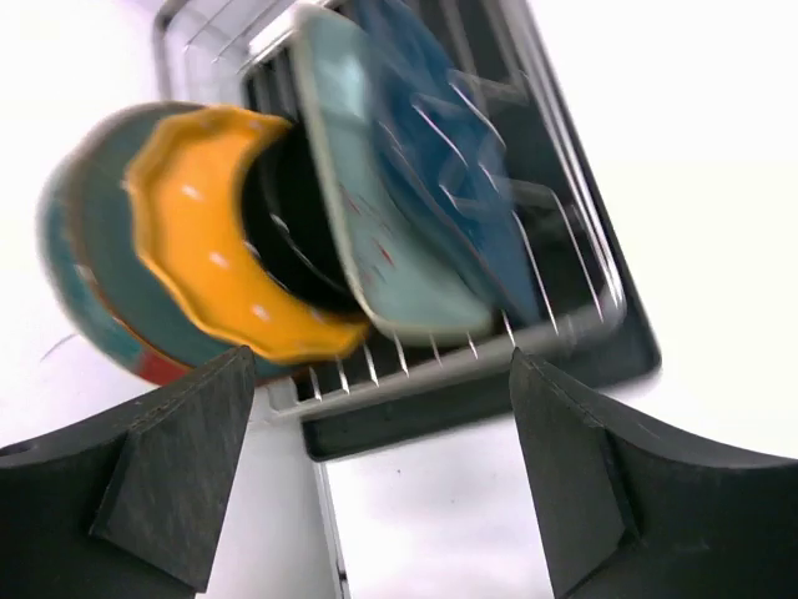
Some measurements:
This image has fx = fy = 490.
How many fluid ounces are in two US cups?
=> 16 fluid ounces
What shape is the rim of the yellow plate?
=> Wavy, with scalloped edges
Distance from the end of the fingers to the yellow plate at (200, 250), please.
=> 21.6 centimeters
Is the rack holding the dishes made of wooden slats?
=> No, it's made of wire
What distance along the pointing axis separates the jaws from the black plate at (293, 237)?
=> 14.5 centimeters
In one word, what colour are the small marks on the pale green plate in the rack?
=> Red
